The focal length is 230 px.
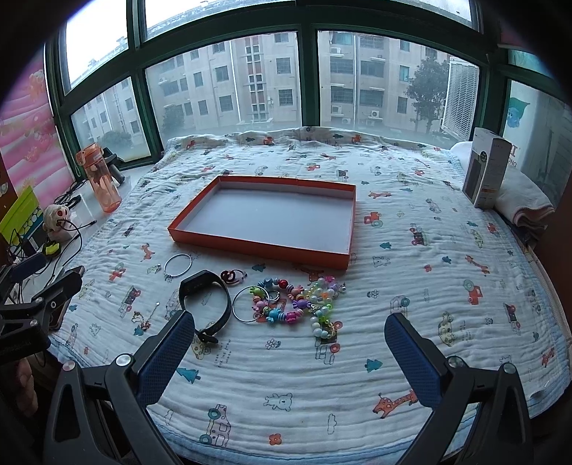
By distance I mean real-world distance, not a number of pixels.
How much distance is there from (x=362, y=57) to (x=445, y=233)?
56.5 centimetres

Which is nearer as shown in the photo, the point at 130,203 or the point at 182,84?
the point at 130,203

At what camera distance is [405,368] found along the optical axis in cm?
7.4

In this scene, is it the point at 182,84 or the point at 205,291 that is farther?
the point at 182,84

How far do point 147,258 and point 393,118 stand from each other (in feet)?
2.584

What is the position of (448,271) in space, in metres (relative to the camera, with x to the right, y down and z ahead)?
(0.249, 0.056, 0.278)

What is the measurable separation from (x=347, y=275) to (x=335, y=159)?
1.277ft

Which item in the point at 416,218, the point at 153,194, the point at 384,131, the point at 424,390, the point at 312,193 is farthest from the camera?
the point at 384,131

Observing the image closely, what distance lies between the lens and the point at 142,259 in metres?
0.349

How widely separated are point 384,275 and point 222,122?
2.378 ft

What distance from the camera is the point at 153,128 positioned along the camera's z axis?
718 mm

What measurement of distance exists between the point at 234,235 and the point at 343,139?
1.598 ft

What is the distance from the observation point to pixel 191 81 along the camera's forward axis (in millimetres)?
618

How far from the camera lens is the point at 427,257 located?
30.5 centimetres

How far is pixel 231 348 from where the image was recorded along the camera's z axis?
0.736ft

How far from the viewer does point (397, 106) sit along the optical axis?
0.593 metres

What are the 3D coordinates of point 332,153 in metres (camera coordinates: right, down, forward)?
(0.132, -0.227, 0.609)

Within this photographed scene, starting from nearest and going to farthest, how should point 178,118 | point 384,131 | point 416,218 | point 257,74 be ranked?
point 416,218 < point 257,74 < point 384,131 < point 178,118

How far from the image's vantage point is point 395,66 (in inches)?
19.77

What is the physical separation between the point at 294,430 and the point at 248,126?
2.656ft

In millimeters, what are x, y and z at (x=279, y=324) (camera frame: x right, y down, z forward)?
(-8, 107, 248)

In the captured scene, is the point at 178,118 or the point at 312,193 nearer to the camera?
the point at 312,193

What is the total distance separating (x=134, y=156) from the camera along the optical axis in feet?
2.734
